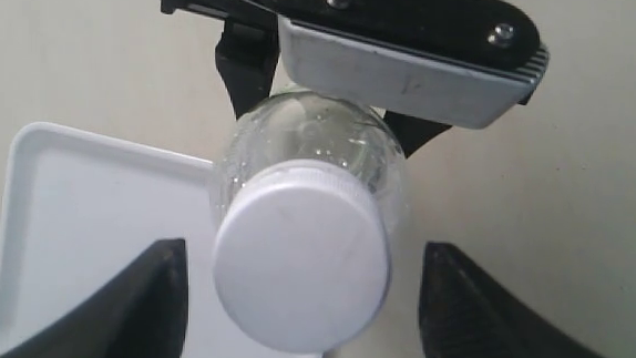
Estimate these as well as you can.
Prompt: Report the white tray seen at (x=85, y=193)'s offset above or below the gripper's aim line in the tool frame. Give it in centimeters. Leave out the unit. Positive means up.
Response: -10.8

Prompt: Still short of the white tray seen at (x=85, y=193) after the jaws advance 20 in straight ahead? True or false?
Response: false

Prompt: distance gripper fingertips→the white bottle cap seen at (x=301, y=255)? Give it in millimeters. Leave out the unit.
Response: 6

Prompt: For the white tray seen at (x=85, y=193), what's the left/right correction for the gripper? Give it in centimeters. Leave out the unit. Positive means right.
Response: -16.1

